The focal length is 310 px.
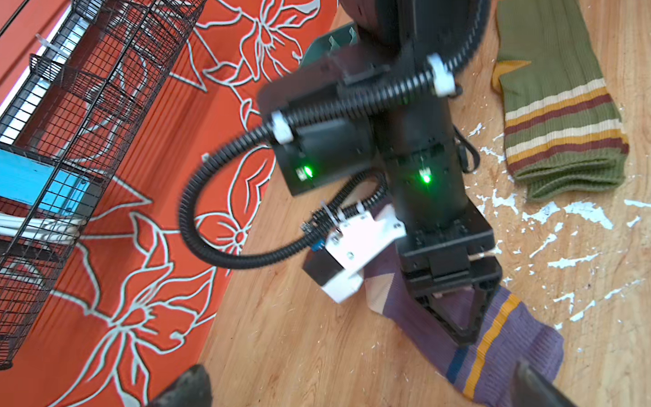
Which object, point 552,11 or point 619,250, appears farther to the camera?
point 552,11

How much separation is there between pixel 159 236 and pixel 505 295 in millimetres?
594

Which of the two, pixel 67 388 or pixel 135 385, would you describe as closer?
pixel 67 388

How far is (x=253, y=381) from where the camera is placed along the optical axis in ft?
1.612

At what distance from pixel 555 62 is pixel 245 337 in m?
0.583

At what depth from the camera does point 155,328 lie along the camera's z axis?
61.9cm

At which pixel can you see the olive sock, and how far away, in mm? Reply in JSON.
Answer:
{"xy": [560, 106], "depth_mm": 295}

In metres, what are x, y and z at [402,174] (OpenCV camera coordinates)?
(0.054, -0.019, 0.208)

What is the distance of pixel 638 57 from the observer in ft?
0.870

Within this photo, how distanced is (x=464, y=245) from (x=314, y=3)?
0.820 meters

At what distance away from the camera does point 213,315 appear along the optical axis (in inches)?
26.88

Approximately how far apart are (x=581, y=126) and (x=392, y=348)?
0.290m

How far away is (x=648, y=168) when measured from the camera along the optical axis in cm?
23.0

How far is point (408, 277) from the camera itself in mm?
210

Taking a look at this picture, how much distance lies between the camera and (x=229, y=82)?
690 mm

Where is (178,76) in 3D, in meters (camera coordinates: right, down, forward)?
(-0.281, -0.231, 0.629)

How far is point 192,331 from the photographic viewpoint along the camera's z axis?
25.89 inches

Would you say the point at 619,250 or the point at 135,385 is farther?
the point at 135,385

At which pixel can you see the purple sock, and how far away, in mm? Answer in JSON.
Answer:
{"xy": [508, 343], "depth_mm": 254}
